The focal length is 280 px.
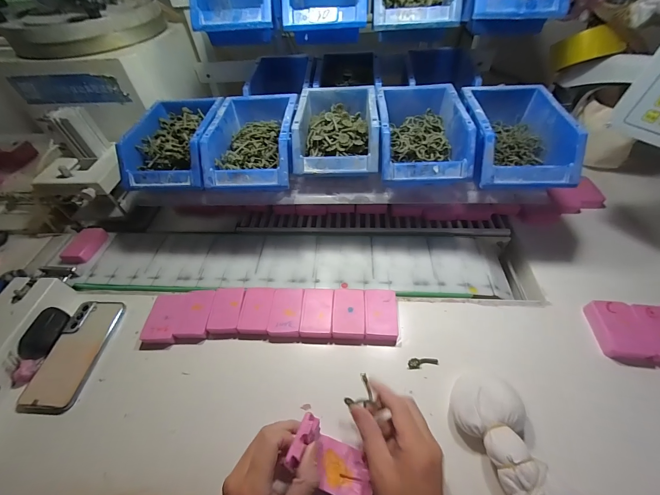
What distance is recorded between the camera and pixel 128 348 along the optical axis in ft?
1.290

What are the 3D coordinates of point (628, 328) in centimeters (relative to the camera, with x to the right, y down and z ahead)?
(37.4, 10.2, 35.5)

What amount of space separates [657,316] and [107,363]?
0.732 meters

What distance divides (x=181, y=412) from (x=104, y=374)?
12.8 cm

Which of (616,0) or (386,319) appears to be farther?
(616,0)

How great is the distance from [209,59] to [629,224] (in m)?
0.871

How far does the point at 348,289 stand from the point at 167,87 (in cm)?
51.5

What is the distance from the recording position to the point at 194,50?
0.594m

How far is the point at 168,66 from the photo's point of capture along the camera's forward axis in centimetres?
53.9

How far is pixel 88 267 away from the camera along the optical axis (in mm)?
472

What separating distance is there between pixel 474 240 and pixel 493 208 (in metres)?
0.079

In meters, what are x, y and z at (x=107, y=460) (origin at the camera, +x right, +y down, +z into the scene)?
(-0.255, 0.245, 0.324)

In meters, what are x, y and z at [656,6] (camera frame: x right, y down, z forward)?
(0.479, -0.353, 0.415)

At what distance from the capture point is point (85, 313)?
1.390 ft

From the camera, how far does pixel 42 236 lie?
54.1cm

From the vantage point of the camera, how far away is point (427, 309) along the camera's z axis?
0.412 meters

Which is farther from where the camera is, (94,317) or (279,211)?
(279,211)

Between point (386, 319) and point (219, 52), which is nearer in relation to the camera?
point (386, 319)

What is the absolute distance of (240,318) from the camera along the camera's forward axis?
15.73 inches

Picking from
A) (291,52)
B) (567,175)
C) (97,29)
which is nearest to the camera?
(567,175)

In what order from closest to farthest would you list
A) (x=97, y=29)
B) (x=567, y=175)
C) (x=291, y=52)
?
(x=567, y=175) < (x=97, y=29) < (x=291, y=52)

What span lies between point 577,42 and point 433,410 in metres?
0.629

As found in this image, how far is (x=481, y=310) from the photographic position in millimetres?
411
